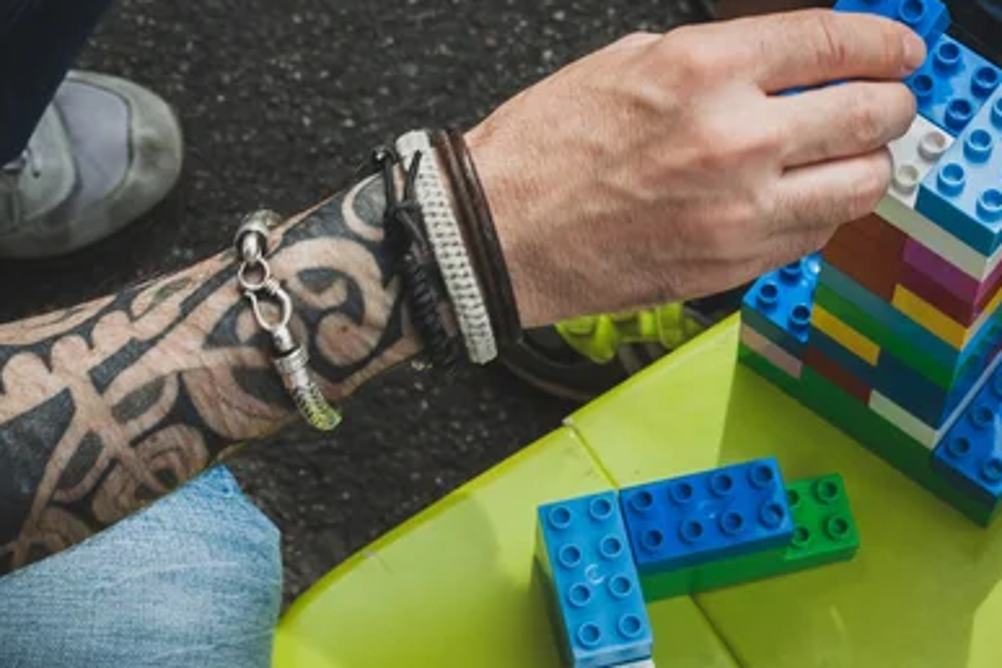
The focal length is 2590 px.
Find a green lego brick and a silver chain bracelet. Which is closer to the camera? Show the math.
Green lego brick: pixel (868, 431), depth ≈ 86.9 cm
Silver chain bracelet: pixel (278, 319), depth ≈ 76.4 cm
Depths: 76.4 < 86.9
Answer: silver chain bracelet
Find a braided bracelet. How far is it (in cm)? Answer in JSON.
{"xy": [449, 249], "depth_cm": 75.2}
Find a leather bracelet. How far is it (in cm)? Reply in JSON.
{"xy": [480, 234], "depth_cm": 75.1}
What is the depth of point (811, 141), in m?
0.74
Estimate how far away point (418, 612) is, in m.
0.85
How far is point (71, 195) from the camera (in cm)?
115.6
